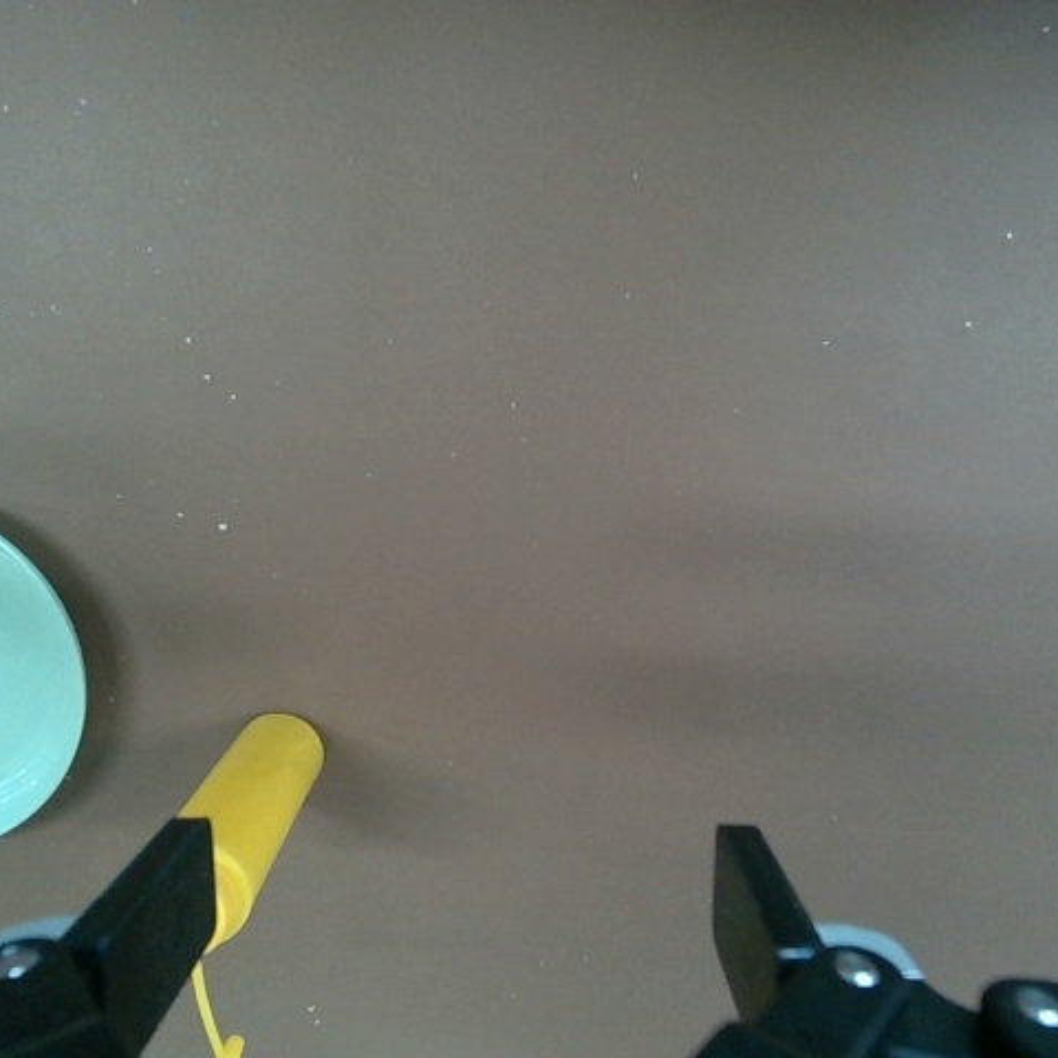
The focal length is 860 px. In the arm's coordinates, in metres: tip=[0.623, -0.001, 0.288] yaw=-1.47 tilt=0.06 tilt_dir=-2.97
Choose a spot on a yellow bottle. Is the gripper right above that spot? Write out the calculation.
Yellow bottle: pixel (252, 812)
Spot straight below the gripper: (499, 553)
Gap right in the picture ≈ -0.109 m
Gap up in the picture ≈ -0.097 m
Picture right, in the arm's axes = (cos(yaw), sin(yaw)) = (cos(-1.47), sin(-1.47)) = (0.101, -0.995)
Picture up, in the arm's axes = (-sin(yaw), cos(yaw)) = (0.995, 0.101)
Move = gap right × picture right + gap up × picture up = -0.109 × (0.101, -0.995) + (-0.097) × (0.995, 0.101) = (-0.108, 0.099) m
Target = tip + move = (0.623, -0.001) + (-0.108, 0.099) = (0.515, 0.098) m
Distance to move = √((-0.108)² + 0.099²) = 0.147 m
Lined up (within 0.02 m)? 0.147 ≥ 0.02, so no
